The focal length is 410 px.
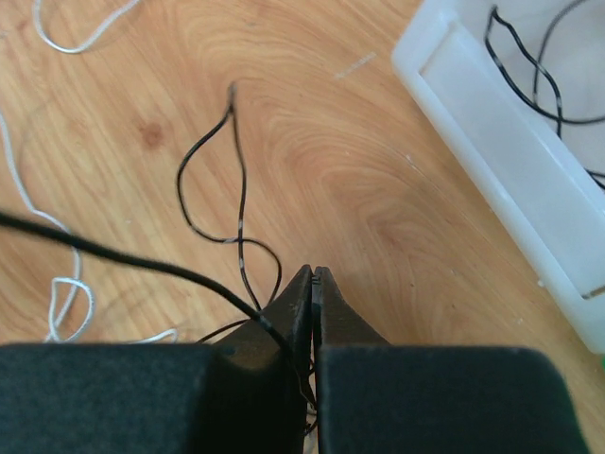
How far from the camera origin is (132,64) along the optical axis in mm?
223

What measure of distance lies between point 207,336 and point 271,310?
0.253 ft

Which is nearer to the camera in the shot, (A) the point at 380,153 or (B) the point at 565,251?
(B) the point at 565,251

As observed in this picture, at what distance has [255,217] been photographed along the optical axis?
0.587 feet

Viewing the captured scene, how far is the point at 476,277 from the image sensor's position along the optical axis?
0.148 meters

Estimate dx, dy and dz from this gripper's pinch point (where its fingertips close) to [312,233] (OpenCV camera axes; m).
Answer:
(-0.001, -0.016, 0.021)

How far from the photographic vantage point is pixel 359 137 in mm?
176

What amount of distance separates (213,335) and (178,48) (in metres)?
0.150

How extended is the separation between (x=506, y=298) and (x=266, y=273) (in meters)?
0.093

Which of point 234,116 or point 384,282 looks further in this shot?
point 234,116

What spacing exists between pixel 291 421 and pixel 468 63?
4.60 inches

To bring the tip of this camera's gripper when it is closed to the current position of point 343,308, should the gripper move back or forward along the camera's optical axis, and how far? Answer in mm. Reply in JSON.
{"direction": "back", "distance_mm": 47}

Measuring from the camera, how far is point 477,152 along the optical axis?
126 mm

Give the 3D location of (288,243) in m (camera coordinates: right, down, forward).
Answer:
(-0.005, 0.007, 0.171)

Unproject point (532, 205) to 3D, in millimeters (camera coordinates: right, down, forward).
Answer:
(68, -6, 115)

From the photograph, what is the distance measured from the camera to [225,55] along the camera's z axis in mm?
209

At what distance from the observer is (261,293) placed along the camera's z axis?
0.168m

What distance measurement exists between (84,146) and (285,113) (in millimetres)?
108

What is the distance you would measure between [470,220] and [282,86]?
10.7 cm

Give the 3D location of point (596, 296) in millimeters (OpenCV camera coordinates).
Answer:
(80, 19, 104)

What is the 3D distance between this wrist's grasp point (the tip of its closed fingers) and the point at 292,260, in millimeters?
22

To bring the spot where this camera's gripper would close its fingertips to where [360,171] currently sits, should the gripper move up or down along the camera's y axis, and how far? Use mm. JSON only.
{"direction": "up", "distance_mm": 42}

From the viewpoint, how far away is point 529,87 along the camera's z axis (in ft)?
0.513

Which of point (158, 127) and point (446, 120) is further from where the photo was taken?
point (158, 127)

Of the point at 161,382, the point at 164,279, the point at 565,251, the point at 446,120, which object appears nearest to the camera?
the point at 161,382

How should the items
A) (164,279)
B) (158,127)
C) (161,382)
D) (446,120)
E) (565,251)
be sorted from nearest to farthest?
(161,382) → (565,251) → (446,120) → (164,279) → (158,127)

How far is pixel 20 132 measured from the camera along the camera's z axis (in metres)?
0.230
